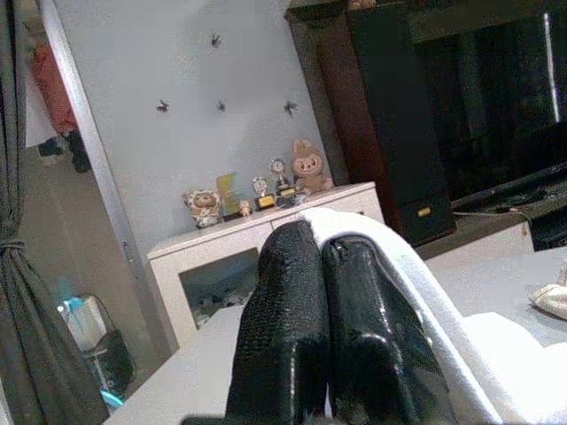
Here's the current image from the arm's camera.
How far into the scene is the spot at pixel (16, 61), counting from the camera?
=> Approx. 111.4cm.
camera distance: the white garment near (417, 282) less than the spot at pixel (21, 297)? True or false?
=> True.
The spot at pixel (178, 278) — depth?
=> Approx. 101.8cm.
How far is the spot at pixel (474, 411) from me, looking through this camera?
=> Approx. 7.0cm.
From the spot at pixel (299, 203), how far is the white garment near (417, 282)?
=> Approx. 104.0cm.
Tell me how far into the scene the spot at pixel (363, 207) sits, measured from the camera.
=> Approx. 115.2cm.
How much distance separates the camera from the spot at pixel (299, 203)?
=> Approx. 111.9cm.
depth of the spot at pixel (89, 381)
=> Approx. 113.1cm.
